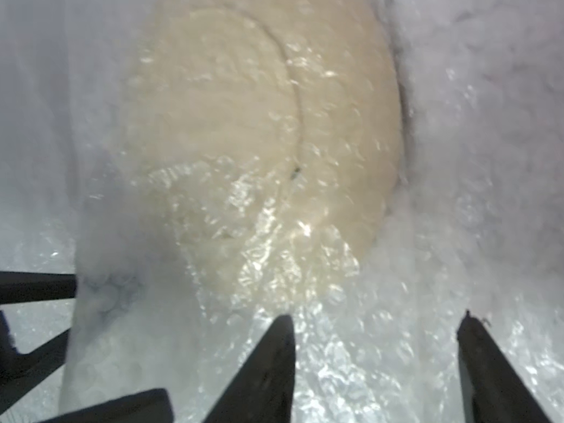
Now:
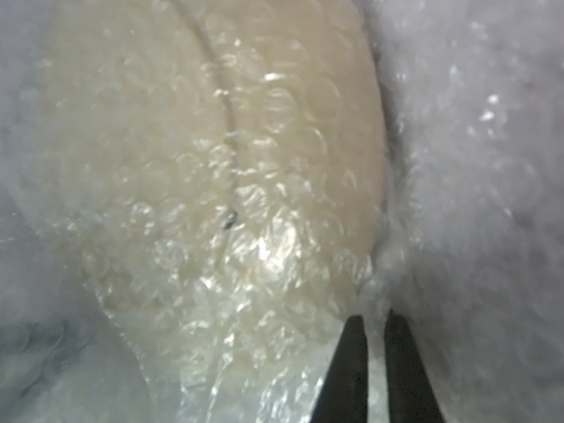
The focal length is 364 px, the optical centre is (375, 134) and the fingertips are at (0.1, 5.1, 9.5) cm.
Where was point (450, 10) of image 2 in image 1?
[448, 35]
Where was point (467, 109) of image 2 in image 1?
[455, 94]
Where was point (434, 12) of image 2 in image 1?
[437, 37]
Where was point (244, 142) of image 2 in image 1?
[307, 115]
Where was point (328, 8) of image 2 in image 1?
[368, 32]
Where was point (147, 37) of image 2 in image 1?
[237, 44]
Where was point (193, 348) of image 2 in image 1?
[248, 271]
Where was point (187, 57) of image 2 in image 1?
[267, 58]
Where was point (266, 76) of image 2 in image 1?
[326, 73]
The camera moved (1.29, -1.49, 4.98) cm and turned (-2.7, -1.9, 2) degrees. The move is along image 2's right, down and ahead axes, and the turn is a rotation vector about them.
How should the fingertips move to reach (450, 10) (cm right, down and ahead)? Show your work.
In image 1: (448, 35)
Lens distortion: small
With the camera's turn undone = (448, 35) rotated by (2.7, 1.9, -2) degrees = (458, 13)
Parallax in x = 458 - 450 = 8 px, too small to triangulate
Depth by eye ≈ 8.4 cm
Right of the camera ≈ 1.7 cm
Down from the camera ≈ -2.7 cm
From the fingertips = (right, down, depth) - fingertips = (1.7, -2.7, 8.4) - (0.1, 5.1, 9.5) = (1.6, -7.8, -1.1) cm
Would the fingertips close on that exact spot? no
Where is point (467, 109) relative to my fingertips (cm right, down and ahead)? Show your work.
In image 1: (455, 94)
Lens distortion: small, but non-square pixels can throw off triangulation
Depth by eye ≈ 8.4 cm
Right of the camera = (x - centre x) * depth / focal length = (467 - 375) * 8.4 / 364 = 2.1 cm
Down from the camera = (y - centre y) * depth / focal length = (109 - 134) * 8.4 / 364 = -0.6 cm
From the fingertips = (right, down, depth) - fingertips = (2.1, -0.6, 8.4) - (0.1, 5.1, 9.5) = (2.0, -5.7, -1.1) cm
Would the fingertips close on that exact spot? no
